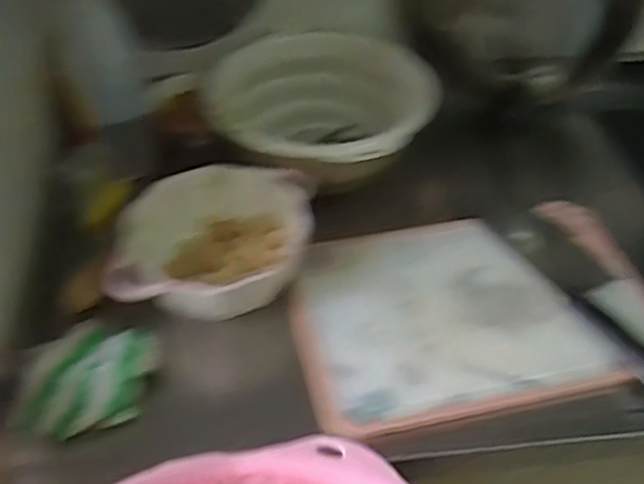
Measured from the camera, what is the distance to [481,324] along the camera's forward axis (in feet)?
2.531

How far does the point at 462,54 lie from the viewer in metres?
0.962

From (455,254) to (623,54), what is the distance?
405 mm

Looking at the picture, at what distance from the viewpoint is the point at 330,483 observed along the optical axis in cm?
36.9

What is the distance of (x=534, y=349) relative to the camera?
743 millimetres

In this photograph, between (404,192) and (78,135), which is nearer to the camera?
(78,135)

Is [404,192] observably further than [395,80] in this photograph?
Yes

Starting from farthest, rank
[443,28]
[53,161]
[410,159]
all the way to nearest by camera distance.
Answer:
[410,159], [443,28], [53,161]

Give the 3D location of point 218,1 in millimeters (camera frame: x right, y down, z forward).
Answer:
(-131, -302, 905)

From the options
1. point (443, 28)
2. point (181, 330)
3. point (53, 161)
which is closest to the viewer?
point (181, 330)

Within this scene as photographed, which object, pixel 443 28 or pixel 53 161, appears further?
pixel 443 28

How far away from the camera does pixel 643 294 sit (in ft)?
2.444

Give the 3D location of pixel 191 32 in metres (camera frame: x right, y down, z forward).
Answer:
(-0.168, -0.270, 0.925)

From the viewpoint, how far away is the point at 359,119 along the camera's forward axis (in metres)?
0.929

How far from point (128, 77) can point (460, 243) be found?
431 mm

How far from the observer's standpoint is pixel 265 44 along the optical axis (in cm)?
91.0

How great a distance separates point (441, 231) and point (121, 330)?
0.369m

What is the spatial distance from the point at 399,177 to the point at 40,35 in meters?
0.514

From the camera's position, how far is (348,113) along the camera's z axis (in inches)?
36.49

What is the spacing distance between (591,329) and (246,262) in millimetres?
363

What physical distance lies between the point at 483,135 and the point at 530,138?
6.4 cm

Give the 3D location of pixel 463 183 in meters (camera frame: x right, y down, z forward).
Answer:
(0.203, -0.084, 1.027)

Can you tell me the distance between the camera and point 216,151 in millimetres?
918
